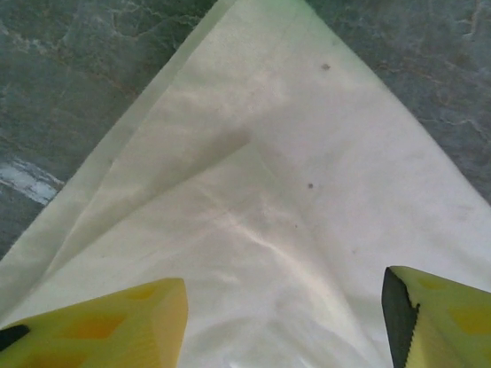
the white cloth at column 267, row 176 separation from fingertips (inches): 2.0
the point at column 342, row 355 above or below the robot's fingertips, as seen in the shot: below
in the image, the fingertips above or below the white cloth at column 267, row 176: below
